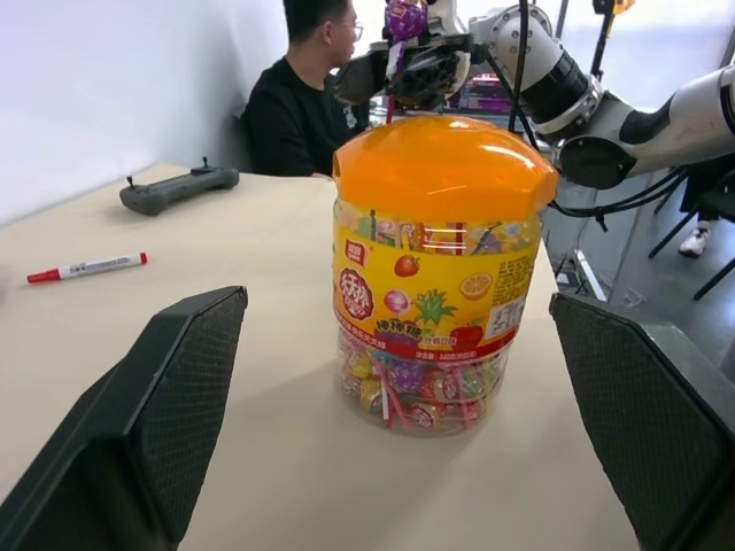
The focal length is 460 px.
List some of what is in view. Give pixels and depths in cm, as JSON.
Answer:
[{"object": "person", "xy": [293, 105], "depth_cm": 118.4}]

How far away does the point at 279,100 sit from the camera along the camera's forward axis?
116.0cm

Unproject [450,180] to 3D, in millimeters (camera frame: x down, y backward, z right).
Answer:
(-47, -226, 41)

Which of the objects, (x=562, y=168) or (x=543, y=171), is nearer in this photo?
(x=543, y=171)

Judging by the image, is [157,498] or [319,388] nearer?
[157,498]

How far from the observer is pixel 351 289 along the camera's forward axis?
0.926ft

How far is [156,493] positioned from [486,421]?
0.306 metres

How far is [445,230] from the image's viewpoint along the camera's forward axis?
23.8 centimetres

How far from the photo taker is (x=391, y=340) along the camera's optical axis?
0.278 m

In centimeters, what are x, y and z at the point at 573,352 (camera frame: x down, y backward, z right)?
(1.6, -9.3, 4.2)

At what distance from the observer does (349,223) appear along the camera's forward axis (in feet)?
0.877

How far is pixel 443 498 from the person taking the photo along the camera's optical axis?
0.917 feet

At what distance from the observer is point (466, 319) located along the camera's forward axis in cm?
26.3

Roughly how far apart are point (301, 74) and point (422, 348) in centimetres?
109.8

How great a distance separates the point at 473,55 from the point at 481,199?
0.608 ft

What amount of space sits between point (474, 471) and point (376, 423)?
0.245 feet

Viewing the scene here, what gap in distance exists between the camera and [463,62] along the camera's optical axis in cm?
31.9

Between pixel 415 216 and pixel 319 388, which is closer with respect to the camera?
pixel 415 216
